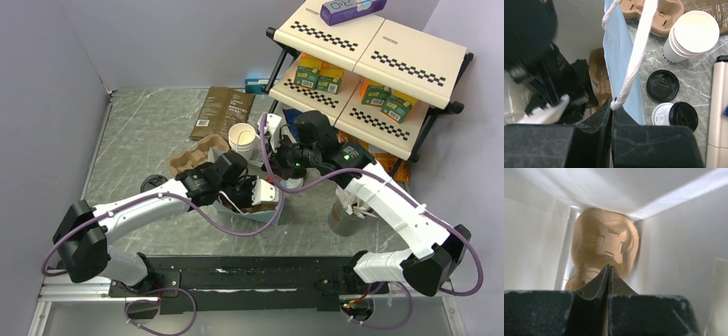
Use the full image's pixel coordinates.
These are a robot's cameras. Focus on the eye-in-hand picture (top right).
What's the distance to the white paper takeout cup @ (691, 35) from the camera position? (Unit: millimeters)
about 276 mm
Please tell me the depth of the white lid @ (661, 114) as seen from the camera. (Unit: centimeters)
about 37.5 cm
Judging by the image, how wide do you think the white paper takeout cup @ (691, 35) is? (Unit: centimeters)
about 8.5 cm
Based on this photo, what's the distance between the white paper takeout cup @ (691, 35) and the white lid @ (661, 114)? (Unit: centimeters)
about 20.9 cm
